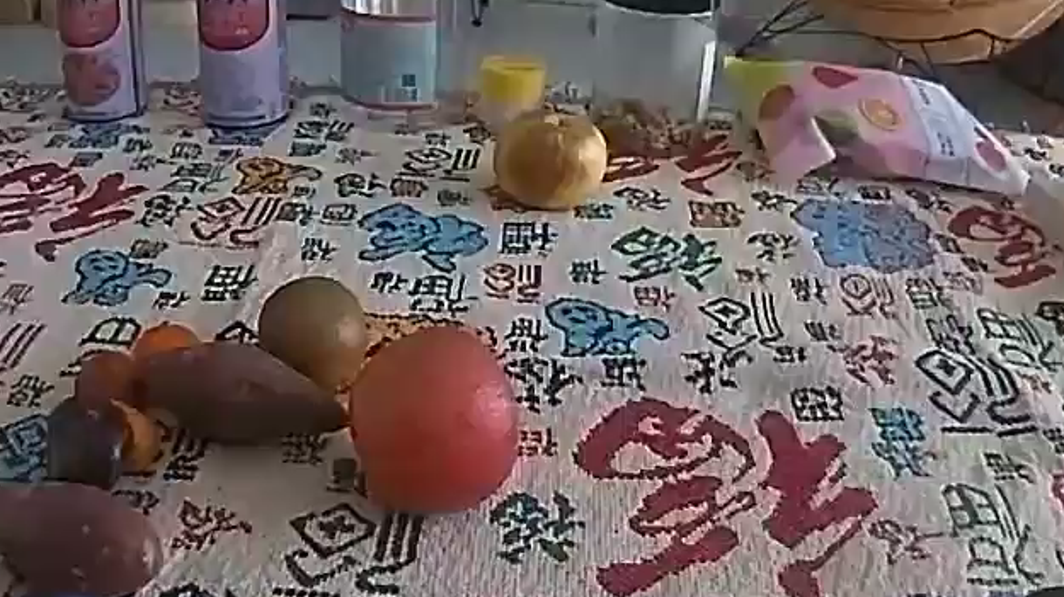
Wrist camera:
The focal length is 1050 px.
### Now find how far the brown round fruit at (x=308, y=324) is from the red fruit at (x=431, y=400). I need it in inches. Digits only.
4.0

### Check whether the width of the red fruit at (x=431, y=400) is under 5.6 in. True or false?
true

